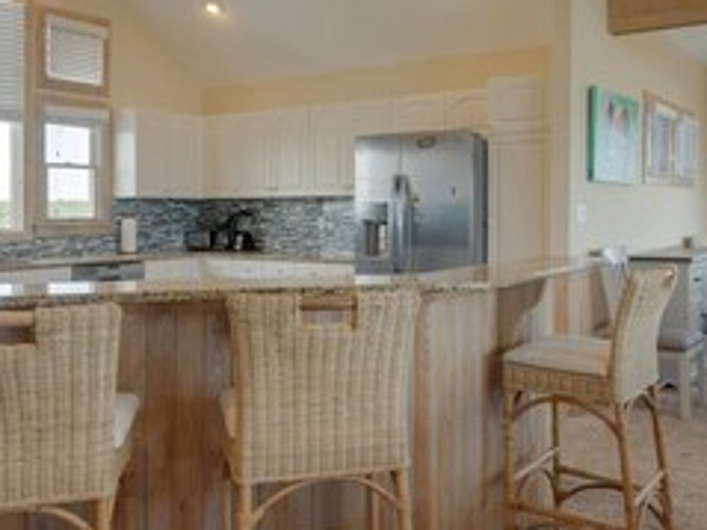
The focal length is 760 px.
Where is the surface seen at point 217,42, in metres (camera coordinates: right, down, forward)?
(-1.07, -1.80, 6.12)

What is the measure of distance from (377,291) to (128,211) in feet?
15.7

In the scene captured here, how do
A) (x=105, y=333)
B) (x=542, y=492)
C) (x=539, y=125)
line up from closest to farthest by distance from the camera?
(x=105, y=333) < (x=542, y=492) < (x=539, y=125)

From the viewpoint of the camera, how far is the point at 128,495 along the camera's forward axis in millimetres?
2116

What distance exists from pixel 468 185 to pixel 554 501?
244 cm

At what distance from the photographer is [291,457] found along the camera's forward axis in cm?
175

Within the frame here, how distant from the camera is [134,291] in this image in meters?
1.97

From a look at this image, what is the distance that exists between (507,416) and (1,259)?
3.89m

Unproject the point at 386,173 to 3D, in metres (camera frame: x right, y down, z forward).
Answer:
(0.24, -0.65, 5.26)

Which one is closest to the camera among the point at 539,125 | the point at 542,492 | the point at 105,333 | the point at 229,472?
the point at 105,333

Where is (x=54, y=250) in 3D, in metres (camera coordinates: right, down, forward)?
(-2.09, -0.13, 5.54)

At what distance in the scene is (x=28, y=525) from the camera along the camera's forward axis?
6.92ft

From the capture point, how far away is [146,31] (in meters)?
6.19

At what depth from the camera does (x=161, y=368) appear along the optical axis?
213 centimetres

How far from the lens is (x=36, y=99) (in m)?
5.41

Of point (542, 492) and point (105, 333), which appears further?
point (542, 492)

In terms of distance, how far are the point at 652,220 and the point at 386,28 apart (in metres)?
2.61

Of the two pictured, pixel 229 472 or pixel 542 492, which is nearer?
pixel 229 472

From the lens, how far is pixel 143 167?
5957 mm

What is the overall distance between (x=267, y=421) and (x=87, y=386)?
0.39 m

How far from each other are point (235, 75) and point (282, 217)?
4.12 feet

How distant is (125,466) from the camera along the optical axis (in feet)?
6.36
